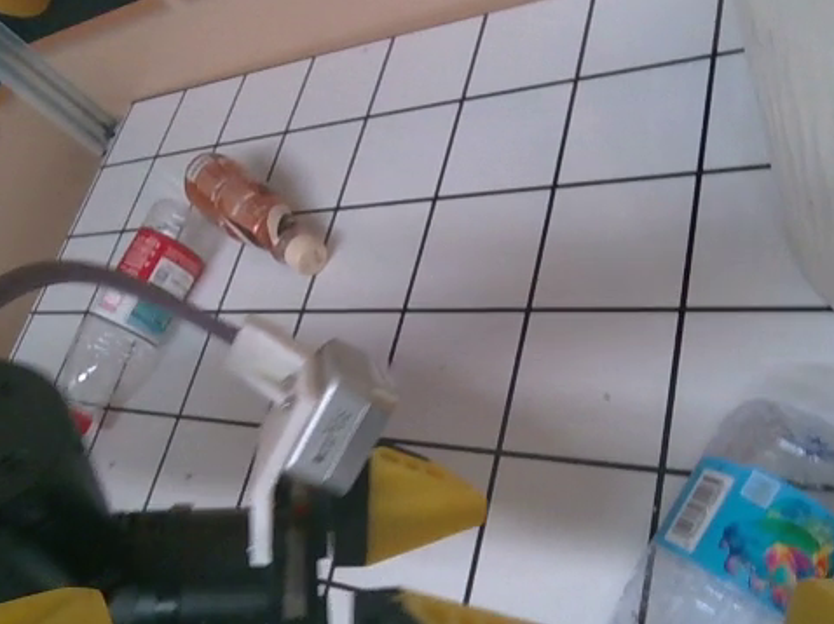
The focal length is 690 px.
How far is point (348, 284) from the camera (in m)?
0.554
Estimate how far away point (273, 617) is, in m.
0.223
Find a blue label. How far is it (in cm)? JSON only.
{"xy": [738, 520], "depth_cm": 28.8}
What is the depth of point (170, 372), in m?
0.615
